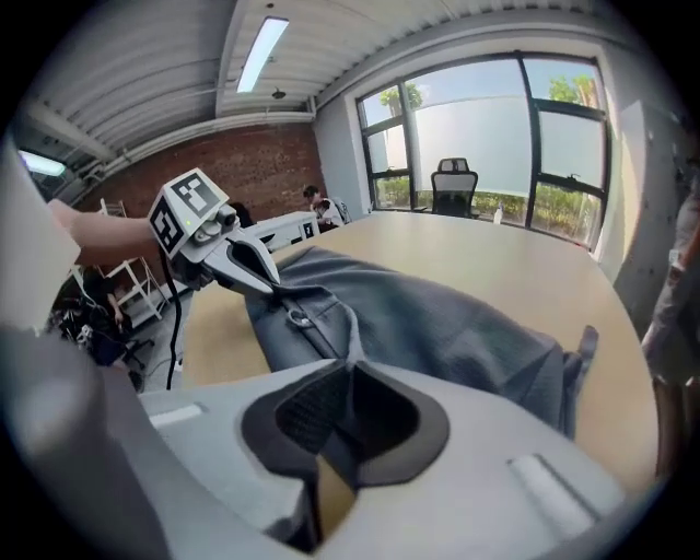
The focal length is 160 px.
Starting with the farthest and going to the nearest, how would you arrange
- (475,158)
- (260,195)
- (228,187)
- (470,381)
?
(260,195) → (228,187) → (475,158) → (470,381)

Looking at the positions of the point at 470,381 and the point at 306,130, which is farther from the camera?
the point at 306,130

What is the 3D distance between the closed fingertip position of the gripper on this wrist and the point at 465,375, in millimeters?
104

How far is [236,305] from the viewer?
310 mm

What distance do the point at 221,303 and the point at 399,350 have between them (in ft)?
1.318

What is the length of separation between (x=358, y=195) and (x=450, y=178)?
179.0cm

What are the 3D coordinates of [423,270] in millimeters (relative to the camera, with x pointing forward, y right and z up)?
(305, 141, 18)

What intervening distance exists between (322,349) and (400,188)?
303.5 centimetres

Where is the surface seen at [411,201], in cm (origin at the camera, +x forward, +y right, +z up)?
(246.2, 98.9, 128.6)

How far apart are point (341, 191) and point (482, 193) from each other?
2.541m

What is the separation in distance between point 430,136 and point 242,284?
9.409 feet

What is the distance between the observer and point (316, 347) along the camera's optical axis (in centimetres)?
15.3

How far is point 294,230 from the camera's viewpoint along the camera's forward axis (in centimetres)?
278.8

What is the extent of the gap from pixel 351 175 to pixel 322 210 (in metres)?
1.253

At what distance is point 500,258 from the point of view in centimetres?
30.5

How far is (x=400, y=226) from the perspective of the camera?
606mm

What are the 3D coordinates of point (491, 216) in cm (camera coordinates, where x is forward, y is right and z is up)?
(171.6, 186.5, 85.5)

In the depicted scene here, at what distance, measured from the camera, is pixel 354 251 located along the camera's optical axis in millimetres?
454

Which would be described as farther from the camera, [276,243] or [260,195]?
[260,195]

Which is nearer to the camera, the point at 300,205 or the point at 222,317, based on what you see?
the point at 222,317

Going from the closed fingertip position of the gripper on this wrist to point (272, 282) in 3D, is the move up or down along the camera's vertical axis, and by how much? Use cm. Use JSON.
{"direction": "up", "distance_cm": 4.9}

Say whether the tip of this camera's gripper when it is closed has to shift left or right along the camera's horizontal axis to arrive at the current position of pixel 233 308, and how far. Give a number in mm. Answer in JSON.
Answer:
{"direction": "left", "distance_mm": 241}

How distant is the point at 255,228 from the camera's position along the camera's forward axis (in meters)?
1.339

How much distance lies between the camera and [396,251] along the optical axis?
0.410 meters

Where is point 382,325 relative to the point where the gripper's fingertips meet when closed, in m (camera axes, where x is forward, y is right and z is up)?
(0.047, 0.037, 0.009)

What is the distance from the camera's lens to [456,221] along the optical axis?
0.596m

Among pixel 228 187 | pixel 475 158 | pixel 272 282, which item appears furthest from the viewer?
pixel 228 187
